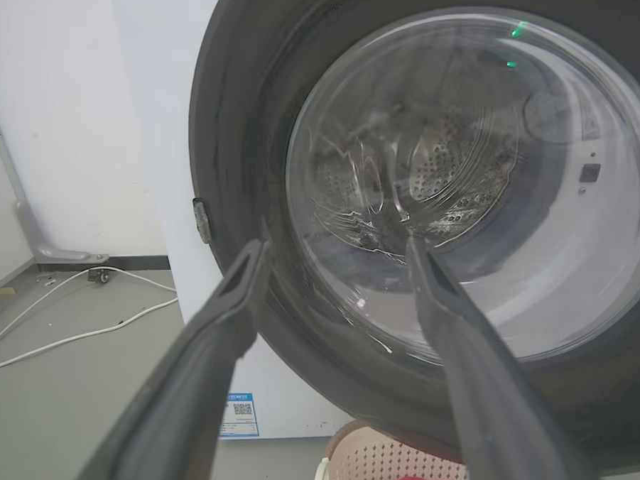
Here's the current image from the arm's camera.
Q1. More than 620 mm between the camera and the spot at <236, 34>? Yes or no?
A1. No.

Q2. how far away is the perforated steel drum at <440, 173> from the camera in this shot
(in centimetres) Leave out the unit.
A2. 43.7

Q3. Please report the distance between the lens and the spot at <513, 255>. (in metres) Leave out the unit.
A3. 0.444

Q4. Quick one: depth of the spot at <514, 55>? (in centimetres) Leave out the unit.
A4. 32.7

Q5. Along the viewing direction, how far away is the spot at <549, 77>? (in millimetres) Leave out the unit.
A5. 340

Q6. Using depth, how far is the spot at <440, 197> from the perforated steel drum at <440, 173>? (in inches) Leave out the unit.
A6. 1.3

